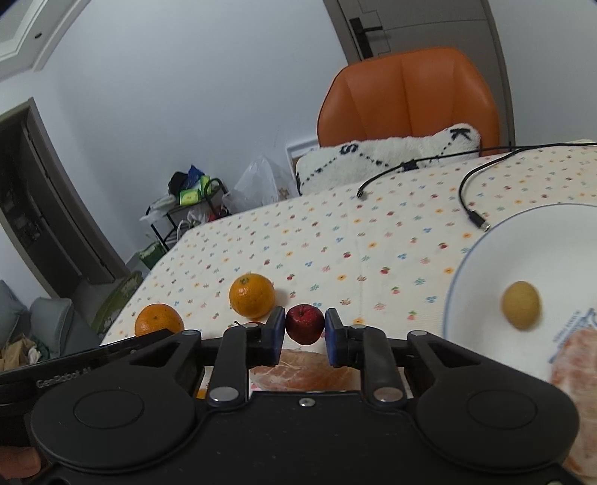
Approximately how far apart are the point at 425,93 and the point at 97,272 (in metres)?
3.094

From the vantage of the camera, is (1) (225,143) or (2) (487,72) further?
(1) (225,143)

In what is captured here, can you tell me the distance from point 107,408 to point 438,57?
0.771 metres

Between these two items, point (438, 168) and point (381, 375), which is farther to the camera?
point (438, 168)

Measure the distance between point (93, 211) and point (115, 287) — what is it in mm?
751

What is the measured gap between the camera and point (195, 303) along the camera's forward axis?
0.282 metres

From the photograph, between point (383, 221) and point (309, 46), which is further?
point (309, 46)

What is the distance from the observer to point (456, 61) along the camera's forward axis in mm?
471

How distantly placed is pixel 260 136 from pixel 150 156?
878 millimetres

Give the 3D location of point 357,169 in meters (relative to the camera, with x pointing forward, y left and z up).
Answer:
(0.620, -0.133, 0.169)

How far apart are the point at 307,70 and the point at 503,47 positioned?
109.6 cm

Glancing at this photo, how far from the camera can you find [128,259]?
2.422 meters

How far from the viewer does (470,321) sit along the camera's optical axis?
0.123 meters

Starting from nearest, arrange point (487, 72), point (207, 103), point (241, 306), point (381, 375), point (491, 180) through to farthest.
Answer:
point (381, 375)
point (241, 306)
point (491, 180)
point (487, 72)
point (207, 103)

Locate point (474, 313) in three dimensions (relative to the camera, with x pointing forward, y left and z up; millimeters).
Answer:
(127, -95, -38)

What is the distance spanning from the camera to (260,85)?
1384mm

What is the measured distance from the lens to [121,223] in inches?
88.04

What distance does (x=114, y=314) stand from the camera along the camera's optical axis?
6.056 feet

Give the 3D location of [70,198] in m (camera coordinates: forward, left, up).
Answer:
(1.895, 2.076, 0.408)

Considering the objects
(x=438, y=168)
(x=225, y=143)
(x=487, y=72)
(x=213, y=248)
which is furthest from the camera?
(x=225, y=143)

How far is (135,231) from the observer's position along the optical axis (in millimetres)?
2255

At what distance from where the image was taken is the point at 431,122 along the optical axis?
59.3 cm

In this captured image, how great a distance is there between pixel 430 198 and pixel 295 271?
16.4cm
